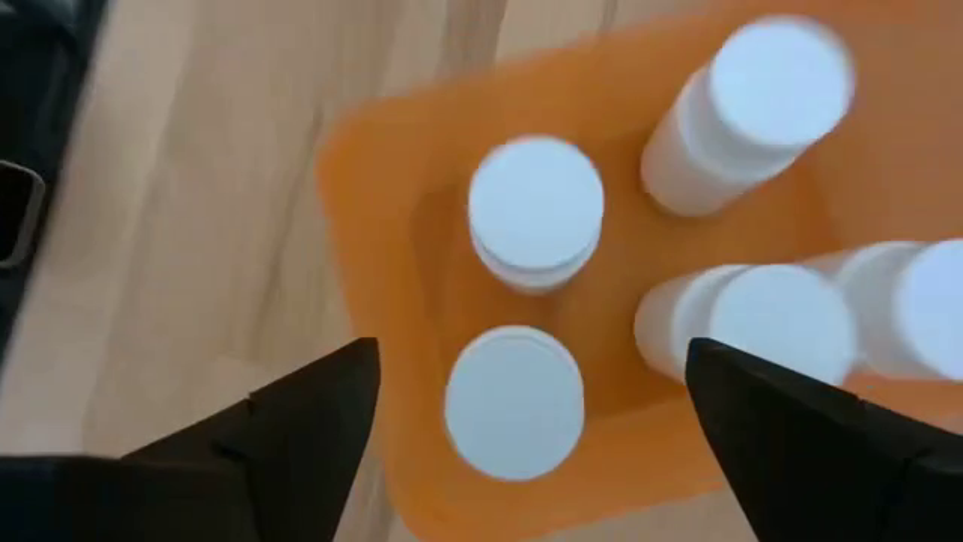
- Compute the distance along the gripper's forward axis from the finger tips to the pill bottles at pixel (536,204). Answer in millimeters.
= 26
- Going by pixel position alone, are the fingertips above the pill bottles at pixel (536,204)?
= Nope
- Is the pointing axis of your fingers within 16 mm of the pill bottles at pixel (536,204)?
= Nope
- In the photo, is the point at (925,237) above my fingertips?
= Yep
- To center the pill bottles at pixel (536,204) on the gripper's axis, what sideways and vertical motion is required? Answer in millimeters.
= right by 3 / up by 29
